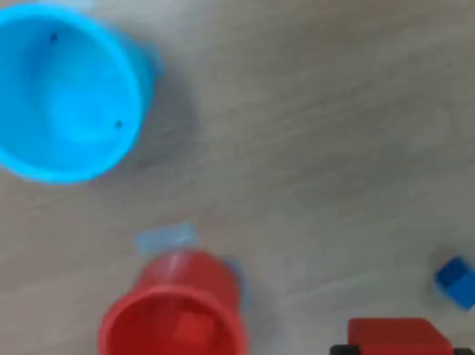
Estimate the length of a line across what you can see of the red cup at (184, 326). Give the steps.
Actual span ≈ 8.8 cm
Opposite edges: (101, 326), (244, 326)
Span in the image = 244 - 101 = 143 px
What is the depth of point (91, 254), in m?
0.417
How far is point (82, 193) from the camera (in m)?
0.401
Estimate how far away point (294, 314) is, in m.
0.439
